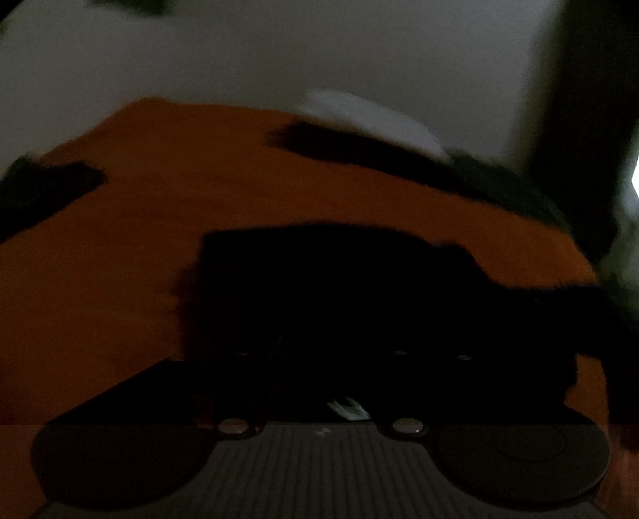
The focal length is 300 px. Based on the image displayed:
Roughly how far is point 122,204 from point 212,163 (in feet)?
0.63

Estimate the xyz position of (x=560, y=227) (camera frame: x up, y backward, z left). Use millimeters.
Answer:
(127, -618, -667)

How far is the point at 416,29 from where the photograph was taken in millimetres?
834

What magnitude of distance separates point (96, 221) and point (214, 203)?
172 millimetres

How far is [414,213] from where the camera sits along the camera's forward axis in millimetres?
470

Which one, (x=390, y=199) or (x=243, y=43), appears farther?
(x=243, y=43)

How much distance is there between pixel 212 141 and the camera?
1.873 feet

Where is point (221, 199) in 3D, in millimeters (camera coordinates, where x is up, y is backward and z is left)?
(104, -392, 142)

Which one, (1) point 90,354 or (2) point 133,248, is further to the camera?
(2) point 133,248

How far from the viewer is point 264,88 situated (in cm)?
96.6

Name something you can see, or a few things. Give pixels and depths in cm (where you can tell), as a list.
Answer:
- black garment (360, 304)
- orange bed cover (140, 248): 28.7 cm

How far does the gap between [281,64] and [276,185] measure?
80.8 cm

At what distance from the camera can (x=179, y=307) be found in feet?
0.80

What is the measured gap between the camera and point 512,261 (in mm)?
423

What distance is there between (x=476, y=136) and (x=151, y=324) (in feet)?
4.63

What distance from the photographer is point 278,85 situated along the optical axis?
38.05 inches

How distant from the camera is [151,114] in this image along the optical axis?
0.69m

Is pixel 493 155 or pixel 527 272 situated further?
pixel 493 155
